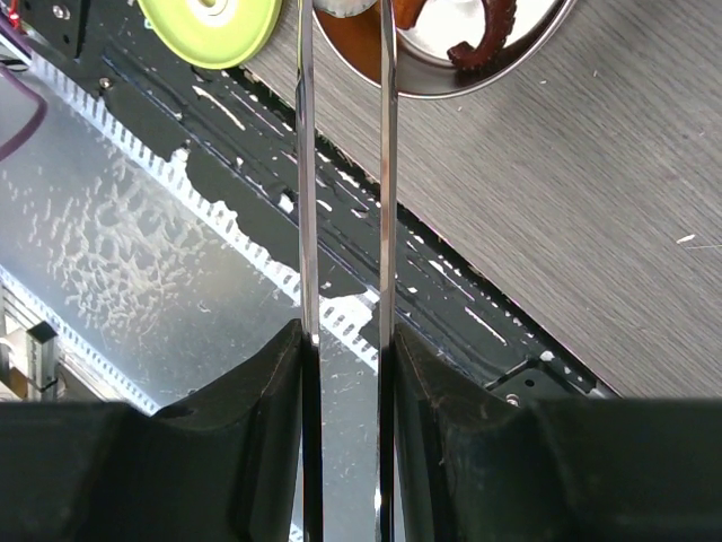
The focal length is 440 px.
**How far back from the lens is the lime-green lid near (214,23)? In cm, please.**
27.5 cm.

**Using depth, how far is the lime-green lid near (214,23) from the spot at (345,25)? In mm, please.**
115 mm.

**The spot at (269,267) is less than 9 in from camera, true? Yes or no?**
No.

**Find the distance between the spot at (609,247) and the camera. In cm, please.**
24.9 cm.

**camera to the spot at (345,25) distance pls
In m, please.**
0.208 m.

